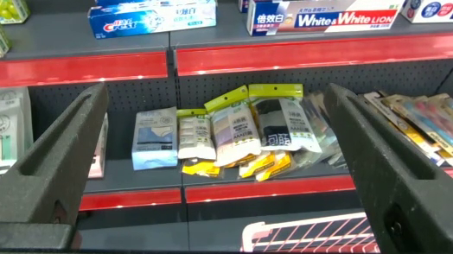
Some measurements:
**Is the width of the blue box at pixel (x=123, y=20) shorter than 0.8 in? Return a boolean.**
False

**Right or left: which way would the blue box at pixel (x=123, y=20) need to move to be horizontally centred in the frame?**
Right

